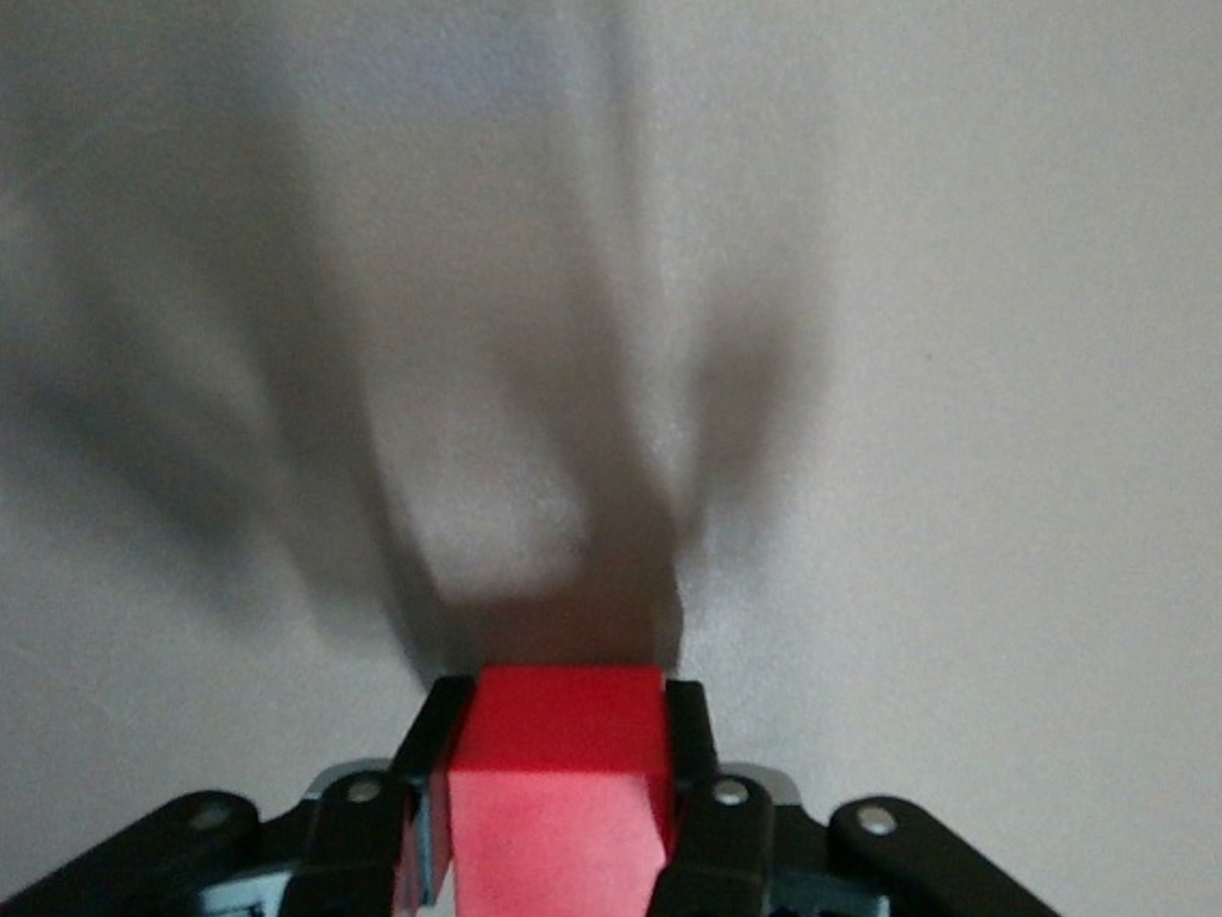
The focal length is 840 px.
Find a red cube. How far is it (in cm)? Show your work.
Location: (559, 778)
Endpoints: (452, 809), (671, 809)
Span in the image = 671 − 452 = 219 px
Actual span ≈ 3.4 cm
Depth = focal length × actual span / span in the image = 840 × 3.4 / 219 = 13.0 cm
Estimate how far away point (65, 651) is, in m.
0.150
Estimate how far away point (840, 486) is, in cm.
14.7
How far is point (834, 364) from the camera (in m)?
0.136
